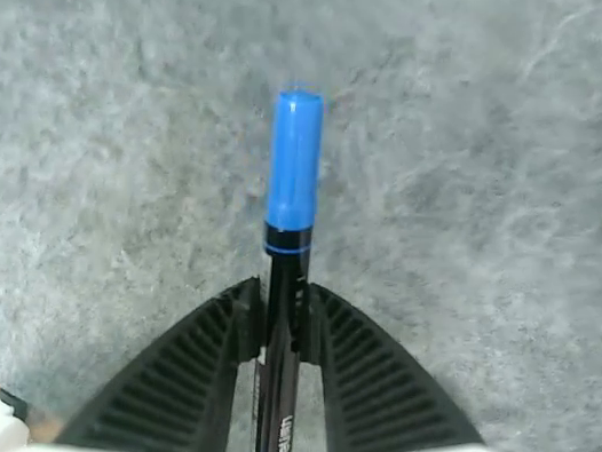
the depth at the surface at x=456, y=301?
23 cm
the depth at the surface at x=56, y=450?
8 cm
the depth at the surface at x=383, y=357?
10 cm
